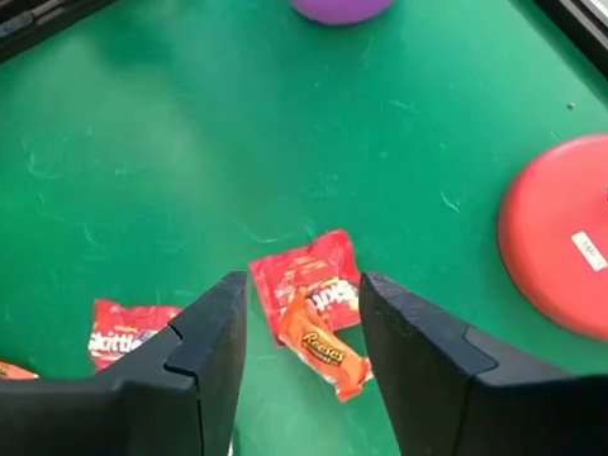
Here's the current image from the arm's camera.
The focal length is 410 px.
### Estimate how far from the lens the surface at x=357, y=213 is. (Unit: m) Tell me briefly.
Close to 0.340 meters.

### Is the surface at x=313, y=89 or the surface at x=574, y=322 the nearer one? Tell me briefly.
the surface at x=574, y=322

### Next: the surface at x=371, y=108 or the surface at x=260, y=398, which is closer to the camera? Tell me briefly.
The surface at x=260, y=398, I think.

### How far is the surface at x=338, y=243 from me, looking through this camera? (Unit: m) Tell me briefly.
That's 0.326 meters.

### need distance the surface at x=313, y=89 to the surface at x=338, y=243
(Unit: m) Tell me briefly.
Around 0.149 meters, point to point.

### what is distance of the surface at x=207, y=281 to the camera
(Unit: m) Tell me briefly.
The camera is 0.337 meters from the surface at x=207, y=281.

